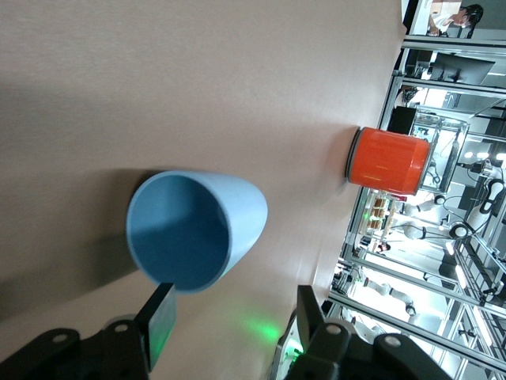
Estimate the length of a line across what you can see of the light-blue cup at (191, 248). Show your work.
Real size ≈ 7.7 cm
Edges: (184, 291), (204, 171)
Size in the image = √((204 - 184)² + (291 - 171)²) = 122 px
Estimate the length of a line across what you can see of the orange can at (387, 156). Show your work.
Real size ≈ 16.8 cm
Edges: (380, 189), (393, 133)
Size in the image = √((393 - 380)² + (189 - 133)²) = 57 px
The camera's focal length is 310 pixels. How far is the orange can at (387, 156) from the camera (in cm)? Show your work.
Depth = focal length · real size / size in the image = 310 · 16.8 / 57 = 91.4 cm
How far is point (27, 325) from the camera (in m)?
0.161
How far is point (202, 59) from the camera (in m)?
0.226
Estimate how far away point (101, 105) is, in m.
0.165
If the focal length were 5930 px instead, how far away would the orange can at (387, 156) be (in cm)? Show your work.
Depth = focal length · real size / size in the image = 5930 · 16.8 / 57 = 1747.8 cm
